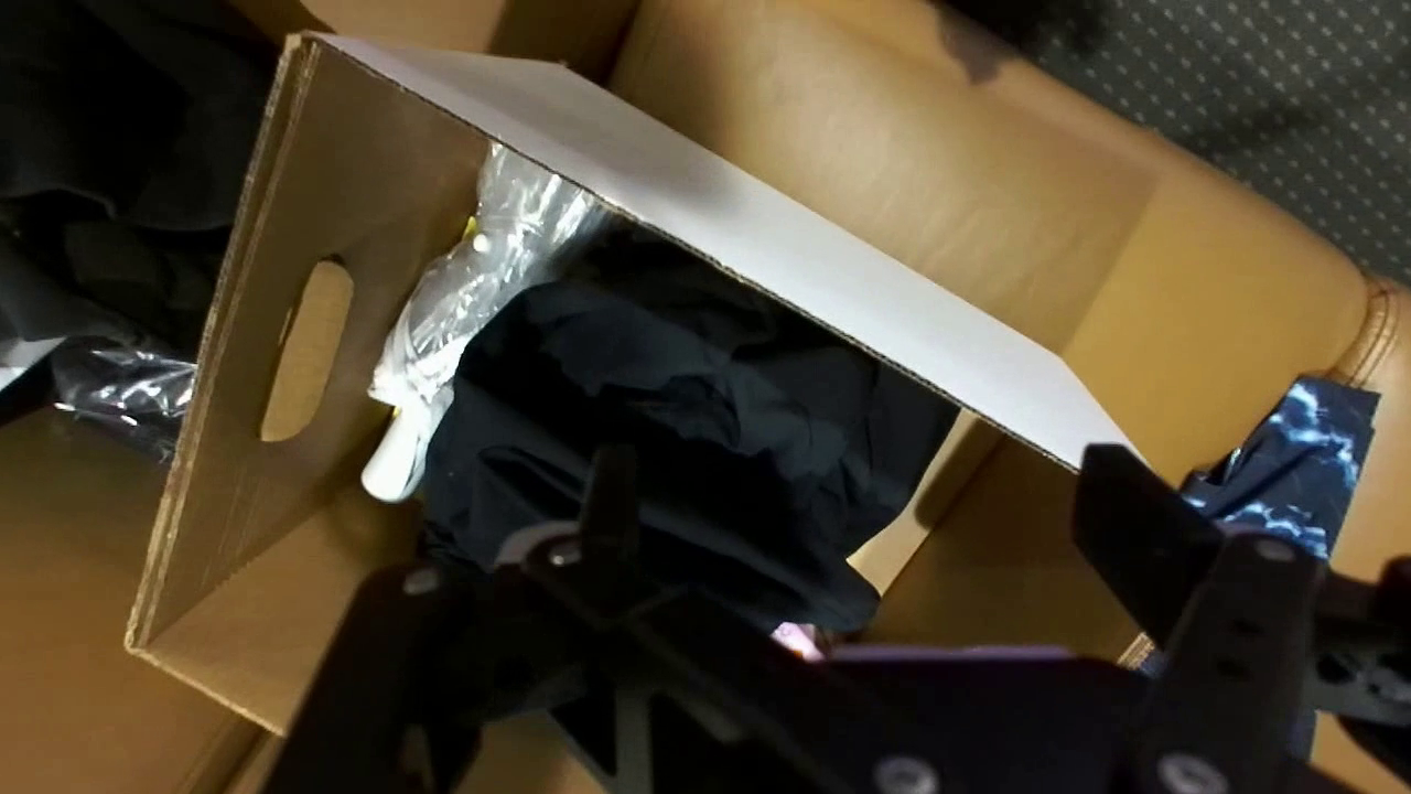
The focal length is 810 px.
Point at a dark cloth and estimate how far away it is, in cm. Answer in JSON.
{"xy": [648, 356], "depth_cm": 44.3}
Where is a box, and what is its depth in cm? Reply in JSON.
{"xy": [271, 536], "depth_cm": 47.9}
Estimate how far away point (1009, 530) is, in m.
0.439
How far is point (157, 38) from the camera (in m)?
0.452
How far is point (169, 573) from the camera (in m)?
0.391
